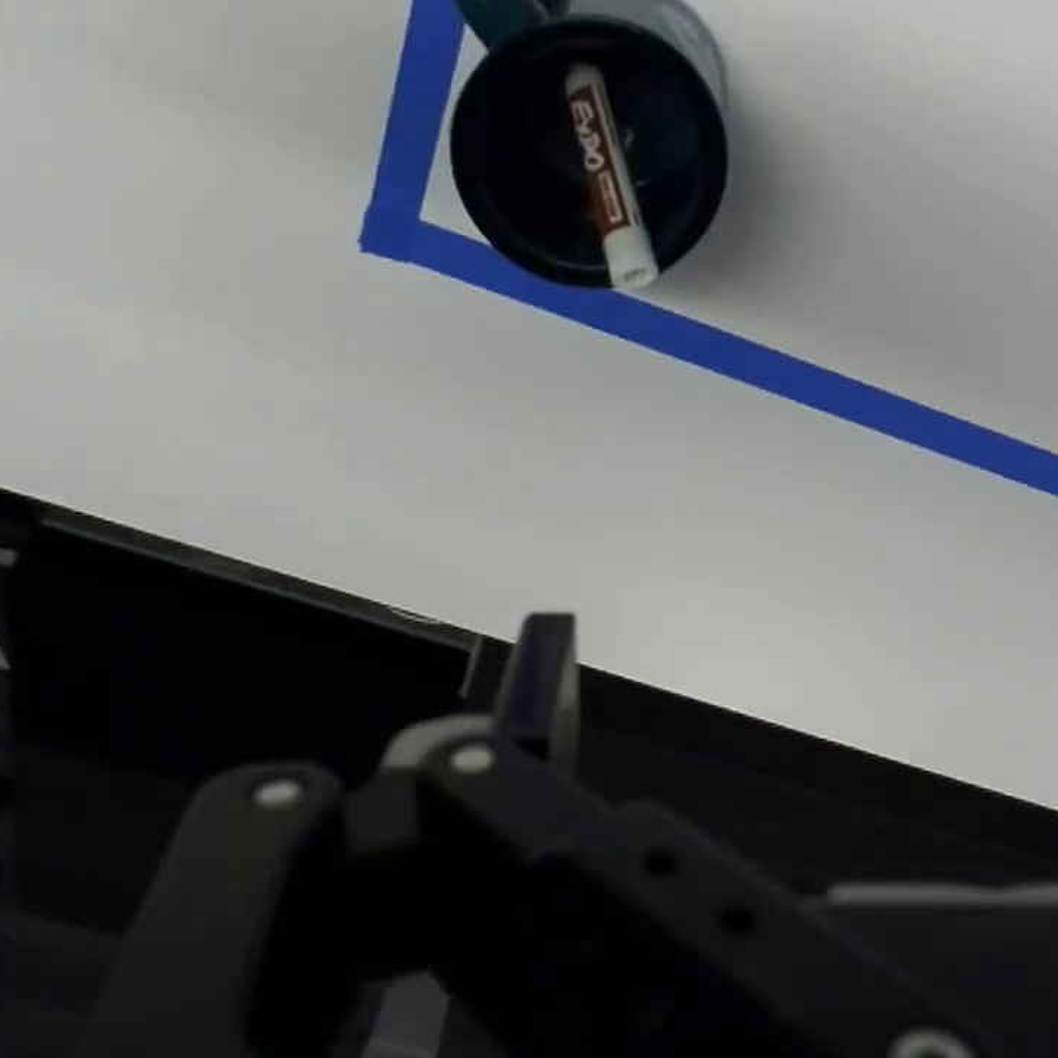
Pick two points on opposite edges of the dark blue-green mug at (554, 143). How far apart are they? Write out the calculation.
Physical span ≈ 10.3 cm
Edge pixels: (450, 143), (726, 143)
Span in pixels = 726 - 450 = 276 px
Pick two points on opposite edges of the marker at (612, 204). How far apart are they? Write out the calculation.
Physical span ≈ 9.4 cm
Edge pixels: (572, 66), (636, 288)
Span in pixels = sqrt((636 - 572)^2 + (288 - 66)^2) = 231 px
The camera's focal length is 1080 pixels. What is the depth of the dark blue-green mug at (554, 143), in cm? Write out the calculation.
Depth = focal length * physical span / span in pixels = 1080 * 10.3 / 276 = 40.3 cm
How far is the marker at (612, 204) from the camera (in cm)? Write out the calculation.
Depth = focal length * physical span / span in pixels = 1080 * 9.4 / 231 = 43.9 cm
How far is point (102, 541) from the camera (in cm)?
89.9
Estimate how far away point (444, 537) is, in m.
0.638
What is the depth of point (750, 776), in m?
1.032
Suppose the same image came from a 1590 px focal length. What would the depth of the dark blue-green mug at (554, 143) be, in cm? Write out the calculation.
Depth = focal length * physical span / span in pixels = 1590 * 10.3 / 276 = 59.3 cm
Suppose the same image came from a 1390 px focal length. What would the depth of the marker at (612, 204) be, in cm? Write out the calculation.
Depth = focal length * physical span / span in pixels = 1390 * 9.4 / 231 = 56.6 cm
